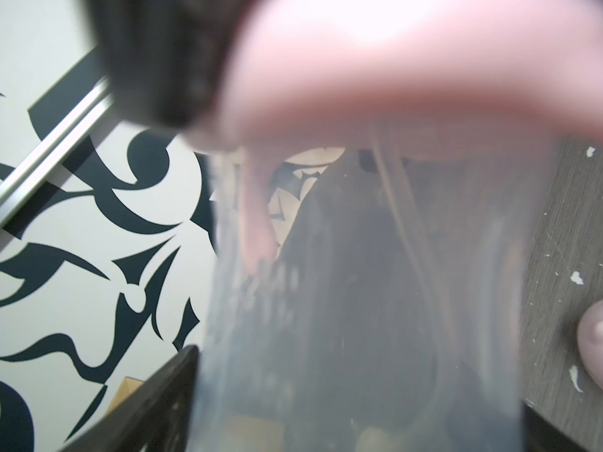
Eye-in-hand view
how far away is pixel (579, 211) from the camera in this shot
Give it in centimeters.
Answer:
Approximately 22.5 centimetres.
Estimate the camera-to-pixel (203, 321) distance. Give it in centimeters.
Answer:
Approximately 58.5 centimetres.
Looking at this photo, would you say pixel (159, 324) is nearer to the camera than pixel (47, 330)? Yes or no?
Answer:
No.
